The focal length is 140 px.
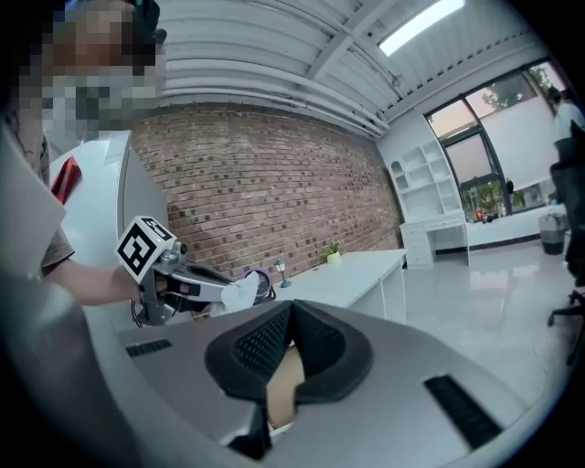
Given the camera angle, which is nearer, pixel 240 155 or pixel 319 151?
pixel 240 155

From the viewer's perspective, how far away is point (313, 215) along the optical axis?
1.245 metres

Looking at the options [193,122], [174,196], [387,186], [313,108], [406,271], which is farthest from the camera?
[387,186]

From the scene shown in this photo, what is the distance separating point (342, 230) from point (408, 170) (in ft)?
5.962

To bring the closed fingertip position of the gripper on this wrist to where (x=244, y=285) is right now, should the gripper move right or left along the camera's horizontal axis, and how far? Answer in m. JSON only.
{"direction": "left", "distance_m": 0.066}

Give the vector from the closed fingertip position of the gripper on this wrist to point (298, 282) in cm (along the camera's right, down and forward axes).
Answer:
(5.5, 27.8, 78.0)

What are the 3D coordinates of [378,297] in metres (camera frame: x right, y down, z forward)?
(0.539, 0.396, 0.722)

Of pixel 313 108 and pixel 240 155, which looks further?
pixel 313 108

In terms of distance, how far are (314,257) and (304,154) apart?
1.055m

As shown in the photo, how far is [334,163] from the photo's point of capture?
151.8cm

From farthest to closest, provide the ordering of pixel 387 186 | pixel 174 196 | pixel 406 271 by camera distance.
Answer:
pixel 387 186 > pixel 406 271 > pixel 174 196

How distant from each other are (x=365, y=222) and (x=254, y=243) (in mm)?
1357

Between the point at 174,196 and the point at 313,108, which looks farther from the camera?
the point at 313,108

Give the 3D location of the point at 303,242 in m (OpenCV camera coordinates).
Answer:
(0.108, 0.082, 1.157)

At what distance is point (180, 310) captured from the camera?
177 mm

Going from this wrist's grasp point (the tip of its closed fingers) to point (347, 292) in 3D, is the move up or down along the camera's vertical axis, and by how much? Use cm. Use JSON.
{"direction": "down", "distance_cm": 21.7}

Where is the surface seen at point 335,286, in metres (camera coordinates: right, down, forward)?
(0.231, 0.277, 0.670)

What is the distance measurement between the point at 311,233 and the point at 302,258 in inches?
9.25

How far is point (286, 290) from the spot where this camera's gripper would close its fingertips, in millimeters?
760

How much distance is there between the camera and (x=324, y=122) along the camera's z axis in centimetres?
163.6

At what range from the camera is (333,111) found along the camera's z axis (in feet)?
4.997

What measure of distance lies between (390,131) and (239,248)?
322.0cm

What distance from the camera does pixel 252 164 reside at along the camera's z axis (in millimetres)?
1059

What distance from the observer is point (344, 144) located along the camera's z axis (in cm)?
171.3

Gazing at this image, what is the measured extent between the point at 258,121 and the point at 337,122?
4.410 ft

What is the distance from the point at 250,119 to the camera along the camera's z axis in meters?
1.120

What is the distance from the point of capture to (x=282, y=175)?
3.844ft
